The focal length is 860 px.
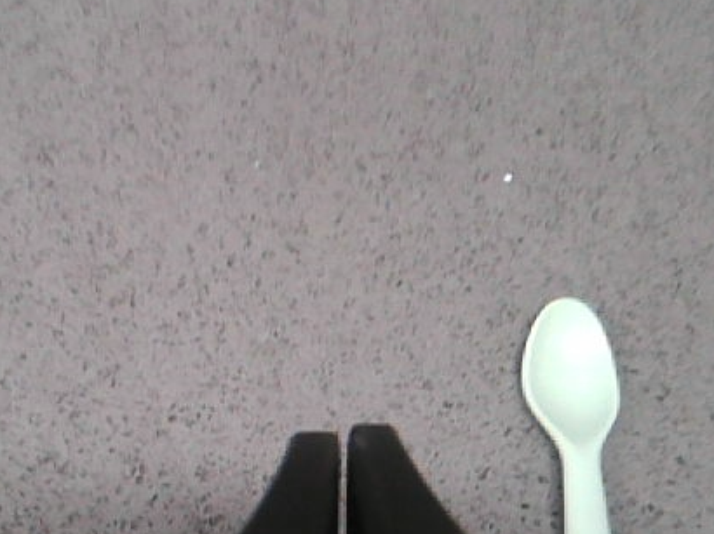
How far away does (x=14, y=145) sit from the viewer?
34.9 cm

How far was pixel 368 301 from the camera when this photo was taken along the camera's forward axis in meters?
0.324

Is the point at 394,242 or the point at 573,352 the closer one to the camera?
the point at 573,352

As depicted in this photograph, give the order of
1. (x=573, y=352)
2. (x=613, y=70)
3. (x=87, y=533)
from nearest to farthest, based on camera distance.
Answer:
(x=87, y=533)
(x=573, y=352)
(x=613, y=70)

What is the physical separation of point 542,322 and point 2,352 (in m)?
0.190

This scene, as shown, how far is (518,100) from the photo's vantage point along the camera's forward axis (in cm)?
38.9

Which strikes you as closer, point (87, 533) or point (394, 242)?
point (87, 533)

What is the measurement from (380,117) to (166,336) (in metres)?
0.137

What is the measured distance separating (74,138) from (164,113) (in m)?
0.038

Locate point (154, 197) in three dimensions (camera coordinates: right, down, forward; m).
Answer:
(-0.080, -0.028, 0.341)

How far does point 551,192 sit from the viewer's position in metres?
0.362

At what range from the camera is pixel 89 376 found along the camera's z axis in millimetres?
297

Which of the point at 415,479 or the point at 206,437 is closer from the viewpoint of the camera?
the point at 415,479

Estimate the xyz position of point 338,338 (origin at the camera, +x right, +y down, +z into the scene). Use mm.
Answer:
(-7, 26, 314)

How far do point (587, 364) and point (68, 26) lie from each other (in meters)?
0.267

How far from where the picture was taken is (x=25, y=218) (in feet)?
1.082

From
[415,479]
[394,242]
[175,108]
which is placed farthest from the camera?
[175,108]

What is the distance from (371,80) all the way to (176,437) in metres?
0.184

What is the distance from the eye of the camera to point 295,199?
1.139 feet

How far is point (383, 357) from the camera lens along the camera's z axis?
12.27 inches

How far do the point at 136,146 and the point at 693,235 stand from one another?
230 mm

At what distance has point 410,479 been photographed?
0.332 feet

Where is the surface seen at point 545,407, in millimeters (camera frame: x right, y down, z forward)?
(64, 48, 296)
